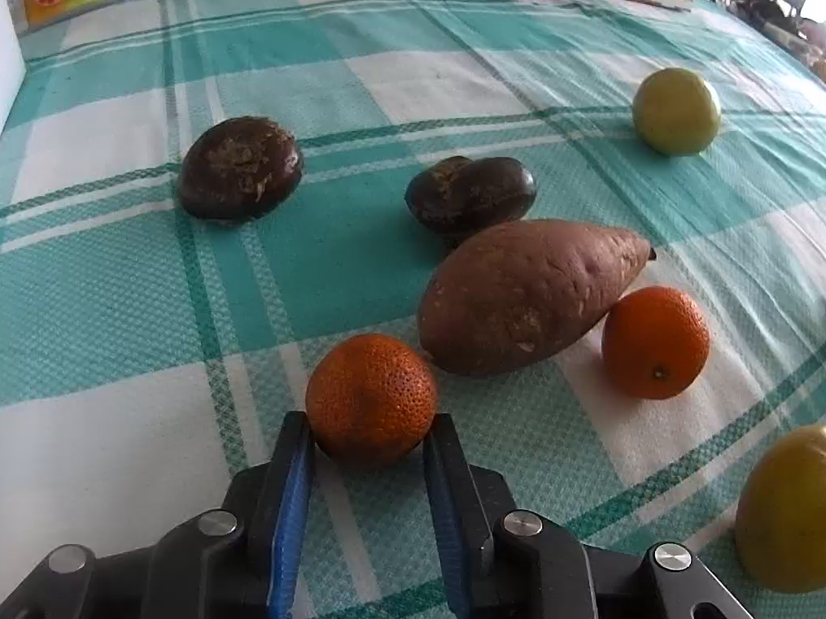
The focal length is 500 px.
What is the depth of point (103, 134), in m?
0.207
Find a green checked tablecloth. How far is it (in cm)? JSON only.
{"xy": [290, 54], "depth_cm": 26.0}
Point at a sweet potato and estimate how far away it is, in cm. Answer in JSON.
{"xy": [522, 302], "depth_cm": 11.9}
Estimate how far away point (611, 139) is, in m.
0.228
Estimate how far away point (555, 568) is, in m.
0.065
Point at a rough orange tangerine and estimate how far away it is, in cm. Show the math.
Pixel: (371, 399)
Edges: (330, 454), (412, 348)
Span in pixels = sqrt((412 - 330)^2 + (454 - 348)^2) = 134 px
True span ≈ 3.0 cm
Distance from the camera = focal length * true span / span in pixels = 500 * 3.0 / 134 = 11.2 cm
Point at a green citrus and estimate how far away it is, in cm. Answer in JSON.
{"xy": [676, 112], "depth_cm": 20.4}
